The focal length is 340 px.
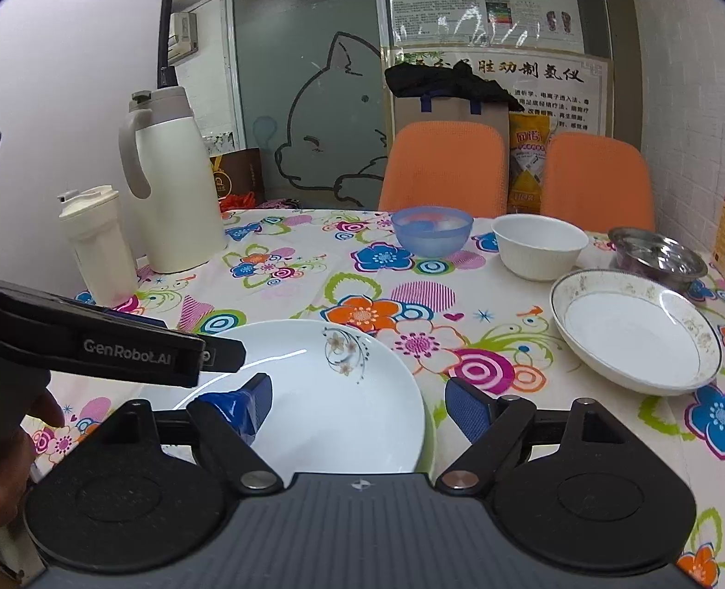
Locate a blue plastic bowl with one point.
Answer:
(432, 230)

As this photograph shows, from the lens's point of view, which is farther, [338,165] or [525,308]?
[338,165]

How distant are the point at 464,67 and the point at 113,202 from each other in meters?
1.215

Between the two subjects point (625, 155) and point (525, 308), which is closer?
point (525, 308)

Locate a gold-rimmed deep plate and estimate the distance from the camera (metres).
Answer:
(634, 331), 0.237 metres

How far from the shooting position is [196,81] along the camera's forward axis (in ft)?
5.000

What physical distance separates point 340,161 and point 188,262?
123.4 cm

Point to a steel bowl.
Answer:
[657, 255]

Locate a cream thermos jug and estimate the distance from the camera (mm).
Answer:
(169,179), 362 mm

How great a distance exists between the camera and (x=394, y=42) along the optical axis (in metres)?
1.105

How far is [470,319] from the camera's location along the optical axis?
28.2cm

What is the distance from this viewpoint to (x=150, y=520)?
38mm

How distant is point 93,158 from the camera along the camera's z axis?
1.487ft

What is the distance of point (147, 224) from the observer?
37.9 centimetres

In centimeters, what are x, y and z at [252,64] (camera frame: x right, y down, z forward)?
(-54.8, -115.3, 138.1)

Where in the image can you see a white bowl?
(538, 246)

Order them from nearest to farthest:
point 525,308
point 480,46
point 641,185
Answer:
point 525,308 → point 641,185 → point 480,46

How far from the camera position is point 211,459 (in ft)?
0.209

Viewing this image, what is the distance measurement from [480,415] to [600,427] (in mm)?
39

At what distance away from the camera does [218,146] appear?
169.1cm

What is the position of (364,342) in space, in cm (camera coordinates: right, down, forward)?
(0.1, 3.0, 21.6)

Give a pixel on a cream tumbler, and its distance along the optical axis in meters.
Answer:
(97, 244), 0.304 meters

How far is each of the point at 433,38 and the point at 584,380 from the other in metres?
1.357
